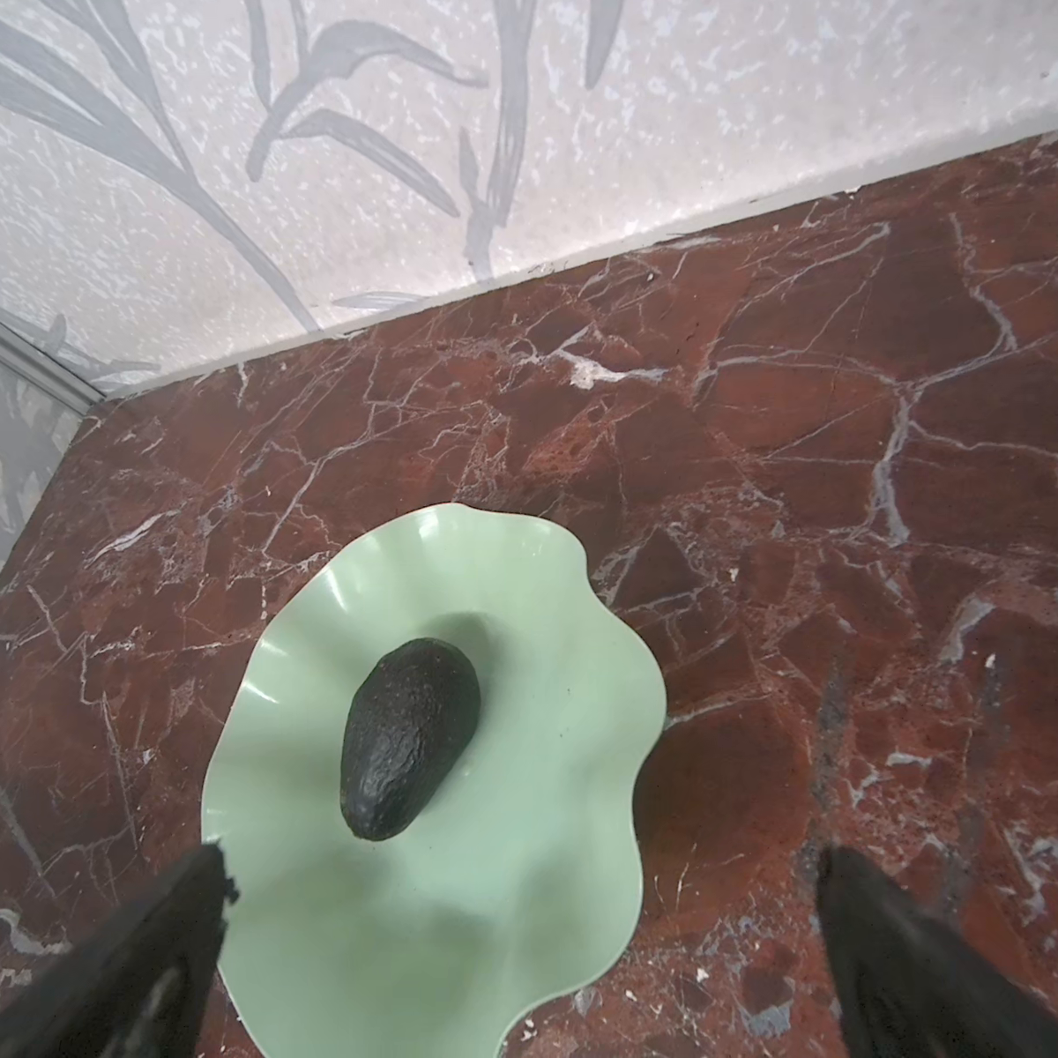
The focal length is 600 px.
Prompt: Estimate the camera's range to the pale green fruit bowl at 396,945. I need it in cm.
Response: About 26.3 centimetres

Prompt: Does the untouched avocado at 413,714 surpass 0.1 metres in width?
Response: No

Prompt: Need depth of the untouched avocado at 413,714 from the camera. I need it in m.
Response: About 0.274 metres

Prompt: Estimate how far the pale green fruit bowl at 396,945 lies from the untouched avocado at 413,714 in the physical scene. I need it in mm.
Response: About 93 millimetres

